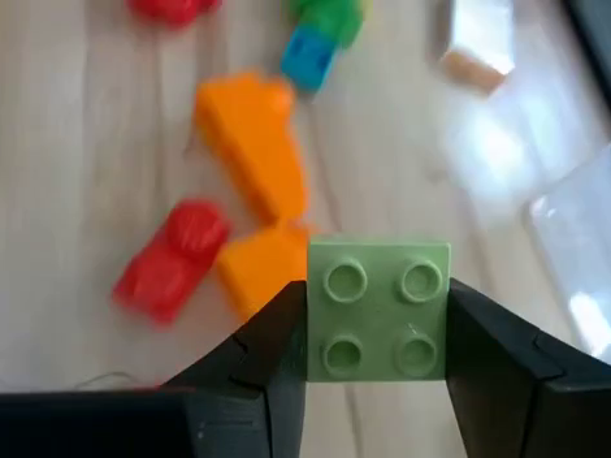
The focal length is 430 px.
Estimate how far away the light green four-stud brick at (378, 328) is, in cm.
9.2
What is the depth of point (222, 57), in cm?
29.4
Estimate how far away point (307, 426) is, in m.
0.23
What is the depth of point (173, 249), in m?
0.20
